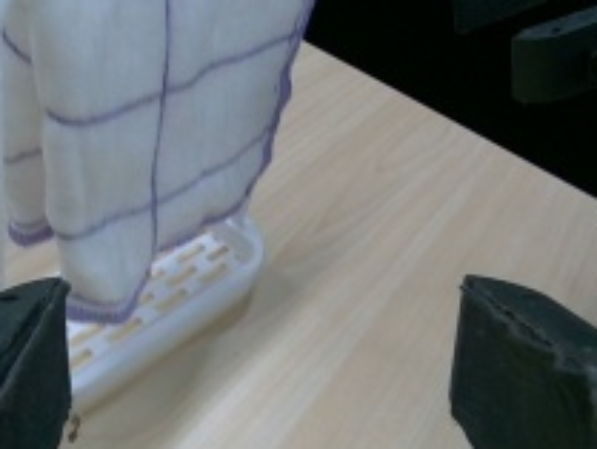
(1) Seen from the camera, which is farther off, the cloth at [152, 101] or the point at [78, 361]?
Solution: Looks like the point at [78, 361].
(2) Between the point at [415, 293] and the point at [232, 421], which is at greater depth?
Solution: The point at [415, 293].
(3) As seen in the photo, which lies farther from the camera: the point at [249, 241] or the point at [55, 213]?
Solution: The point at [249, 241], I'd say.
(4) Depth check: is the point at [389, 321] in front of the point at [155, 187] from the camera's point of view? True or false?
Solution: False.
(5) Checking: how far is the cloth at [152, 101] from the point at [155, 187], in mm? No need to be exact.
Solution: About 35 millimeters, straight-line.
